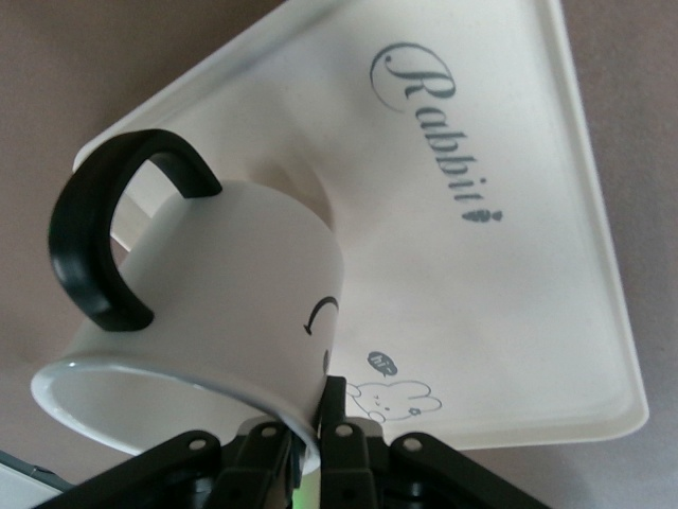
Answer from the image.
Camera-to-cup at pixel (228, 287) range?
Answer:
120 mm
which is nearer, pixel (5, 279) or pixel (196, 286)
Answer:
Pixel (196, 286)
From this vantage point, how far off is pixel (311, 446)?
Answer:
121 mm
